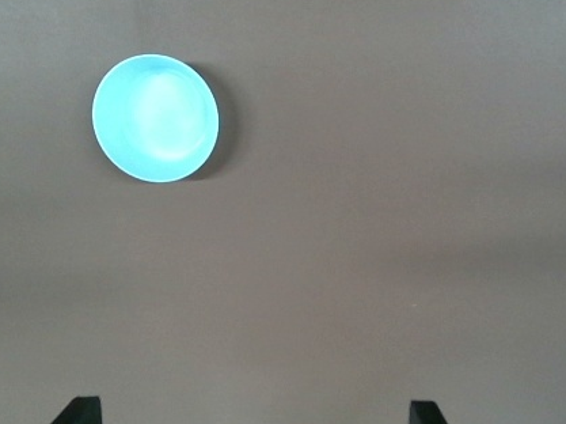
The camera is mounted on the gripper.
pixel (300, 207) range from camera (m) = 0.564
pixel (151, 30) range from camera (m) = 0.520
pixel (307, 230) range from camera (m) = 0.571
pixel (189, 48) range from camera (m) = 0.523
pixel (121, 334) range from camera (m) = 0.615
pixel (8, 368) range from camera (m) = 0.633
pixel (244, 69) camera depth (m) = 0.527
